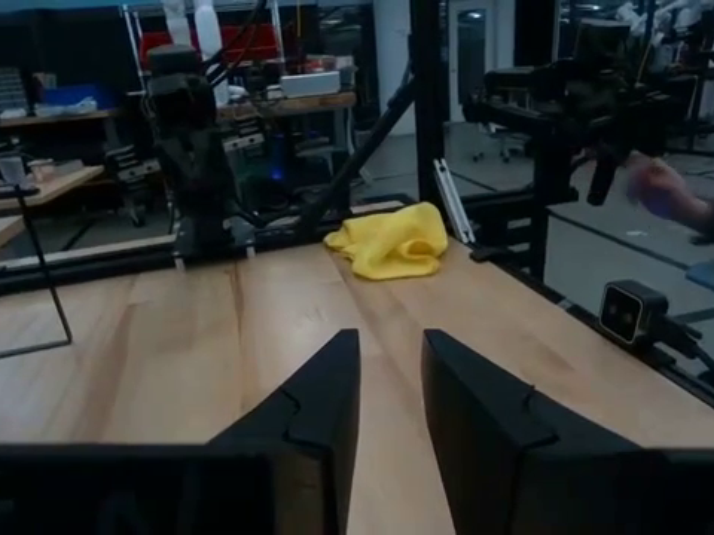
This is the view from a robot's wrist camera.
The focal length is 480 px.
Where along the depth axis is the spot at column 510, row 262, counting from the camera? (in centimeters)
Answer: 64.8 cm
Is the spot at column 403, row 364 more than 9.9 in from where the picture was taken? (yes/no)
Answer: yes
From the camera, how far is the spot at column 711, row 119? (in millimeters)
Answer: 4315 mm
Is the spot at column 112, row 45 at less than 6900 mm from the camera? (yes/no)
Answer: yes
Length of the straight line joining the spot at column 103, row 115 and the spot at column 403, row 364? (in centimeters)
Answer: 423.3 cm
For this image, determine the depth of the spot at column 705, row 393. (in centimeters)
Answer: 36.9 cm
